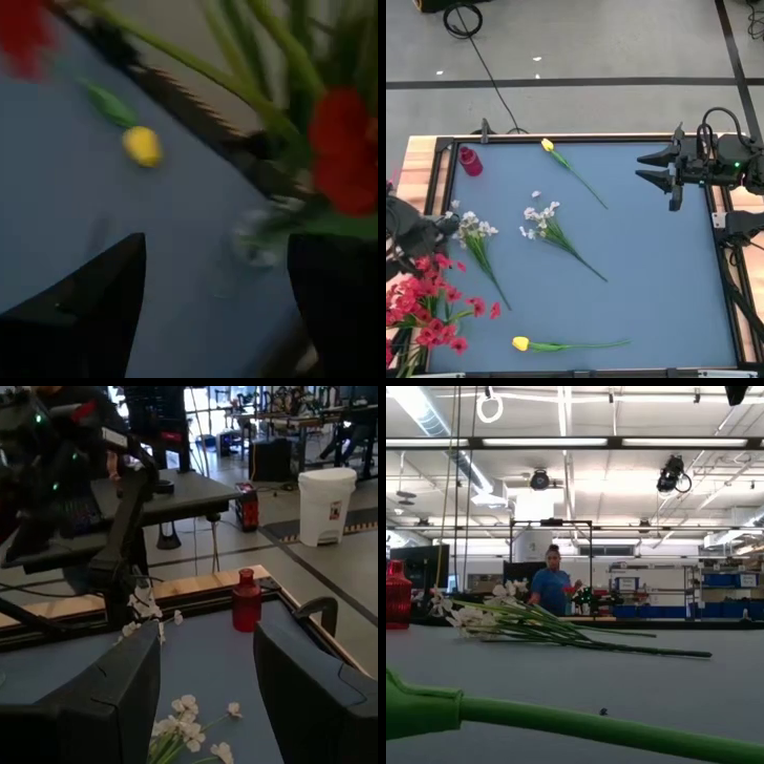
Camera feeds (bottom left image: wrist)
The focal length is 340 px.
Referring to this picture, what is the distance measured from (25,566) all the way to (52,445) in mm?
565

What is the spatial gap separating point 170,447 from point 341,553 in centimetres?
230.3

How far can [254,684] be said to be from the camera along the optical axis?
575mm

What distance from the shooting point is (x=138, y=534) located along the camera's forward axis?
1.102 meters

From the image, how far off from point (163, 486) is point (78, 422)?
63.2 cm

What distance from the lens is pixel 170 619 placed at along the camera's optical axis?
763mm

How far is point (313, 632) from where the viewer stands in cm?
66.6

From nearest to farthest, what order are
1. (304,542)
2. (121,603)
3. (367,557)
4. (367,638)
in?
1. (121,603)
2. (367,638)
3. (367,557)
4. (304,542)

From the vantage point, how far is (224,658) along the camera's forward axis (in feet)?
2.093

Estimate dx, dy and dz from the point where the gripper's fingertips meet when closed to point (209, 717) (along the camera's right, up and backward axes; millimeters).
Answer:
(24, -199, -413)

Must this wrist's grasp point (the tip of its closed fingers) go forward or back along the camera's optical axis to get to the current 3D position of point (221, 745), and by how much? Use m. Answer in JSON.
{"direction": "forward", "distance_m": 0.361}

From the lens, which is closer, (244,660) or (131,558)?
(244,660)

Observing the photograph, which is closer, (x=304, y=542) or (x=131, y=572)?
(x=131, y=572)

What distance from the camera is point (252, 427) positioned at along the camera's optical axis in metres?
5.186

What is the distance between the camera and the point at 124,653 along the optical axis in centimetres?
7.9

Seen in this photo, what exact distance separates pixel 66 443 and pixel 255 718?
1.714ft

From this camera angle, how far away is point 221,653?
0.651 meters

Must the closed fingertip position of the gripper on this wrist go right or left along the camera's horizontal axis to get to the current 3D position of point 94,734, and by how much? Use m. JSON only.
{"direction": "left", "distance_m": 0.020}

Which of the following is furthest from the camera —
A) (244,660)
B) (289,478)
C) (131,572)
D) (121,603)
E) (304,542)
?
(289,478)

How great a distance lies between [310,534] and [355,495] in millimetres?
1654

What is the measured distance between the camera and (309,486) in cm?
288.0

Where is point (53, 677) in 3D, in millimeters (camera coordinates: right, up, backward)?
(-252, -191, -625)

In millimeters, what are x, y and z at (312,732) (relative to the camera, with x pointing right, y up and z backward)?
(25, -32, -70)

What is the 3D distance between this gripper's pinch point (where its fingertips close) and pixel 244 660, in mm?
545

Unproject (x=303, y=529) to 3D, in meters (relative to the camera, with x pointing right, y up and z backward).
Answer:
(1.032, 0.415, -3.137)

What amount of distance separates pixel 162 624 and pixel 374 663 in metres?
1.488

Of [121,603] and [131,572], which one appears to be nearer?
[121,603]
